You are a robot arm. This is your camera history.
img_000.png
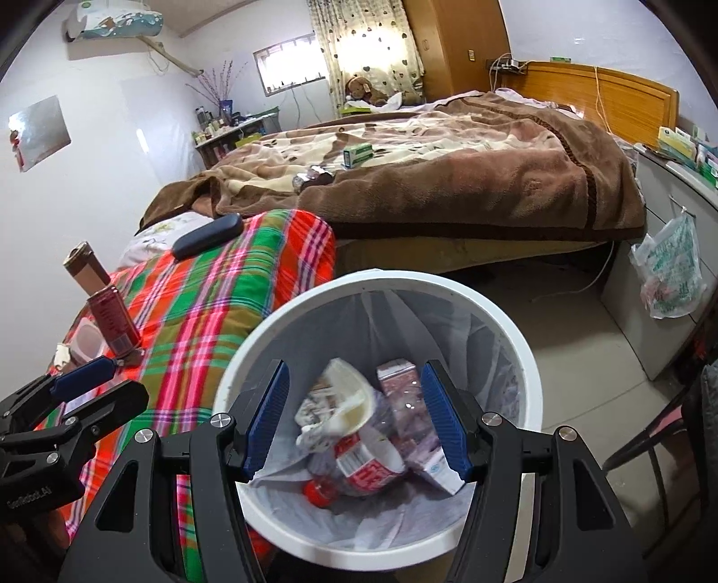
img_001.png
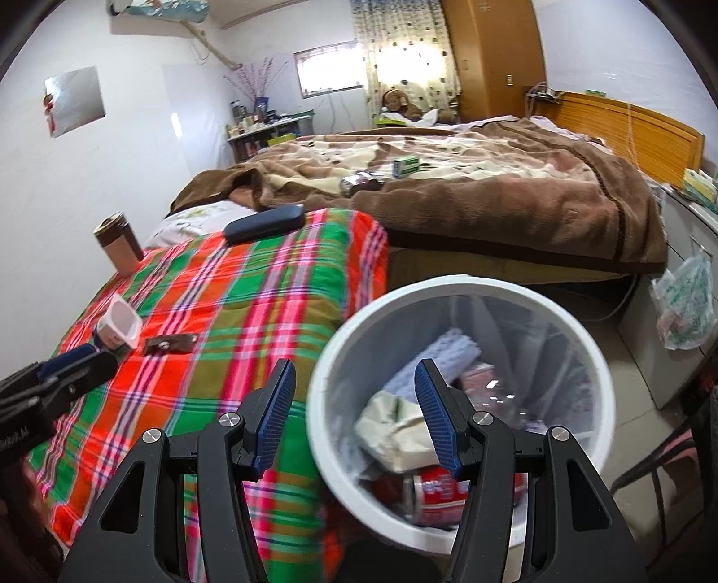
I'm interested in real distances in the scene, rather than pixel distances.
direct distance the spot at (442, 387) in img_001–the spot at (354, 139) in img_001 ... 160.8 cm
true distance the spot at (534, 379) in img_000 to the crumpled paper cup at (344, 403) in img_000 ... 15.2 cm
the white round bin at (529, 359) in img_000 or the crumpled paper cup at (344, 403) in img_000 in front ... the white round bin
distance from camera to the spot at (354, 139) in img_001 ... 139.8 cm
